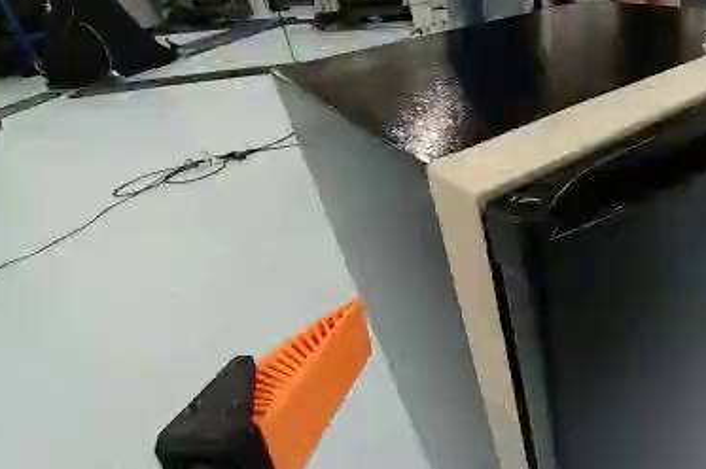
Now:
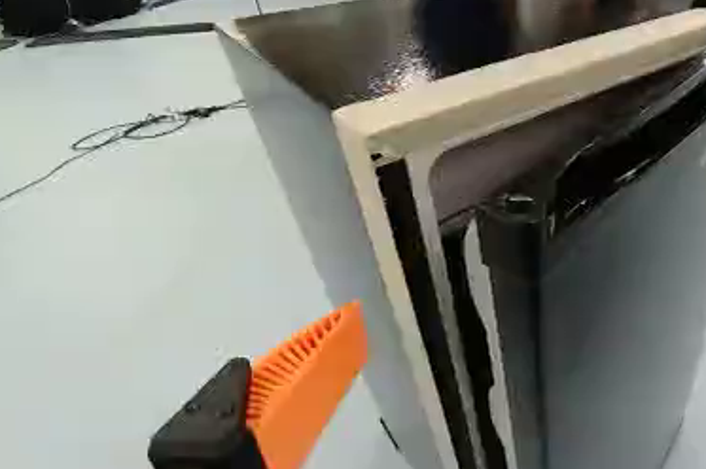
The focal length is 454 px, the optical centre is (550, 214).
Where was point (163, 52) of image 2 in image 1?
[200, 97]
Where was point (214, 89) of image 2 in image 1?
[249, 132]
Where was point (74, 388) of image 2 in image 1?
[117, 444]
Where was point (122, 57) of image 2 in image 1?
[160, 105]
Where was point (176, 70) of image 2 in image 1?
[213, 115]
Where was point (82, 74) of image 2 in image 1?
[123, 122]
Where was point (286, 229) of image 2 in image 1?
[324, 269]
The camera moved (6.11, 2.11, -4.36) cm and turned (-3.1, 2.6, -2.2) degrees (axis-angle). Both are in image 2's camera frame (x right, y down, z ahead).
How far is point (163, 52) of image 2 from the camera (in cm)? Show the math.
Same point in image 1: (200, 97)
Lens distortion: small
With the camera's turn undone = (200, 97) rotated by (3.1, -2.6, 2.2) degrees = (165, 51)
Shift in x = 165 - 163 = 2 px, too small to triangulate
Estimated depth ≈ 329.7 cm
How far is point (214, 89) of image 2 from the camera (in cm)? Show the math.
Same point in image 1: (249, 132)
Lens distortion: small
With the camera's turn undone = (249, 132) rotated by (3.1, -2.6, 2.2) degrees = (218, 91)
Shift in x = 218 - 214 = 4 px, too small to triangulate
Estimated depth ≈ 258.9 cm
